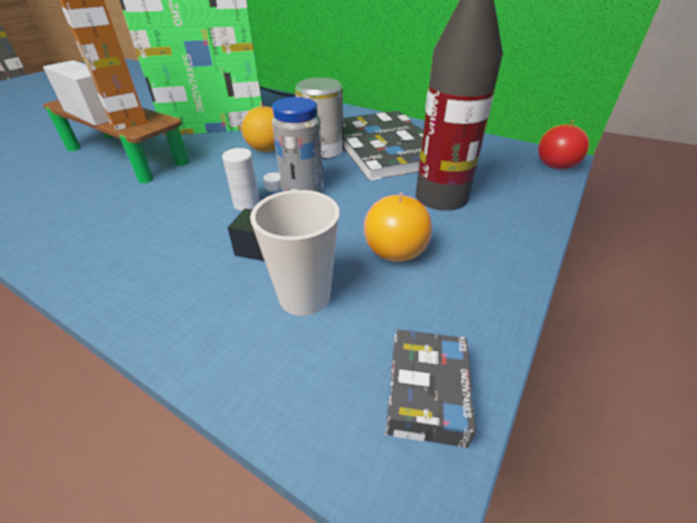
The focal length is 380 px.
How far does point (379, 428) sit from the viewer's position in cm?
29.2

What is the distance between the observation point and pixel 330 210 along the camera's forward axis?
34.8 cm

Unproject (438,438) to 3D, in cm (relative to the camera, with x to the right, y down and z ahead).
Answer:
(6.5, 12.9, 27.7)

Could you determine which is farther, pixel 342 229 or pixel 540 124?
pixel 540 124

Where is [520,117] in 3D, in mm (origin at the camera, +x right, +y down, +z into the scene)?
(427, -359, 949)

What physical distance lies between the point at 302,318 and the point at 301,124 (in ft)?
0.81

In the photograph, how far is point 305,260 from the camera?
322 mm

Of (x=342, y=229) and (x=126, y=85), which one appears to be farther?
(x=126, y=85)

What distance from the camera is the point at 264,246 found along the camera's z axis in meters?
0.32

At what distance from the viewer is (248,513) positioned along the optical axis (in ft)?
3.13

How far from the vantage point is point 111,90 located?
0.52m

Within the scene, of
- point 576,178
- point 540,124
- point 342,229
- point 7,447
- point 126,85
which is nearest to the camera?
point 342,229

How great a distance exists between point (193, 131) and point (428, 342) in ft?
2.03

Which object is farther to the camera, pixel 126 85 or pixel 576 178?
pixel 576 178

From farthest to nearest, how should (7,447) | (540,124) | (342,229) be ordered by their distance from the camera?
(7,447), (540,124), (342,229)

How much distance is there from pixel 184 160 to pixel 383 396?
506 mm

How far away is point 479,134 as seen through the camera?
45.7 centimetres

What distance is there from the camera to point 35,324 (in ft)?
4.67

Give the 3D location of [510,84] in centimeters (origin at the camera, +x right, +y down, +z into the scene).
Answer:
(39.0, -42.7, 92.0)

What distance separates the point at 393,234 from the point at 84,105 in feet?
1.61

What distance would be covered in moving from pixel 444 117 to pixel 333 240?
222mm

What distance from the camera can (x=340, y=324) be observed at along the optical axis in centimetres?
37.0

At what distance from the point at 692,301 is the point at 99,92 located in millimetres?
1986
